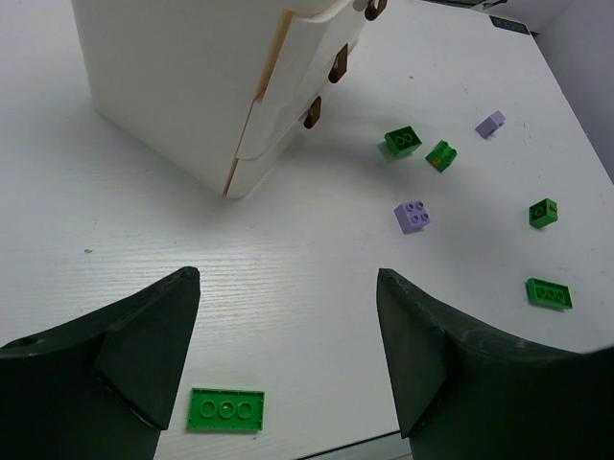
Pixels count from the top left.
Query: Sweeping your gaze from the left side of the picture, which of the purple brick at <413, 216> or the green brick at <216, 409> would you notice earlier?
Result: the green brick
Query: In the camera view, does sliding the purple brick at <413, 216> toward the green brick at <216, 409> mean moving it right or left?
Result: left
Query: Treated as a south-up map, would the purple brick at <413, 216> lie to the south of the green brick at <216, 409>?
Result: yes
